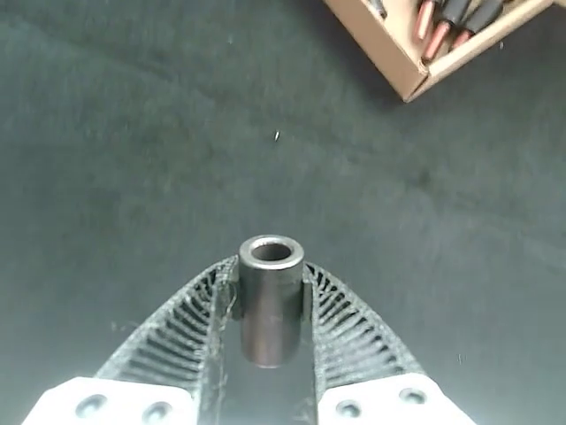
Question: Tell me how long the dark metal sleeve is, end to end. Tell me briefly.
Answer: Maybe 4 centimeters.

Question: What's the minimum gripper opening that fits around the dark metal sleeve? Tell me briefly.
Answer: 2 centimeters, roughly.

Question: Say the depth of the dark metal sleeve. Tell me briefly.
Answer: About 12 centimeters.

